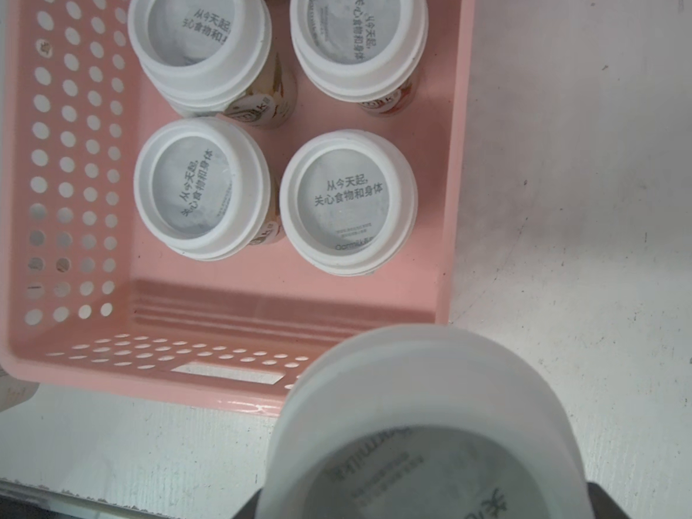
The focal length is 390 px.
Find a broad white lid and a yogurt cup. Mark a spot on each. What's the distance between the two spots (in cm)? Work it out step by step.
Broad white lid: pixel (356, 80), depth ≈ 20.1 cm
Yogurt cup: pixel (359, 7), depth ≈ 20.7 cm
Difference in the image plane ≈ 3.9 cm
Depth difference = 20.7 - 20.1 = 0.6 cm
Distance = sqrt(difference in the image plane^2 + depth difference^2) = sqrt(3.9^2 + 0.6^2) = 3.9 cm
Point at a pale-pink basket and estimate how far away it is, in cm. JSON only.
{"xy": [121, 318], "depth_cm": 29.5}
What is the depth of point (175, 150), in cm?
21.6
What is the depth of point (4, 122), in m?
0.232
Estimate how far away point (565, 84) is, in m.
0.262
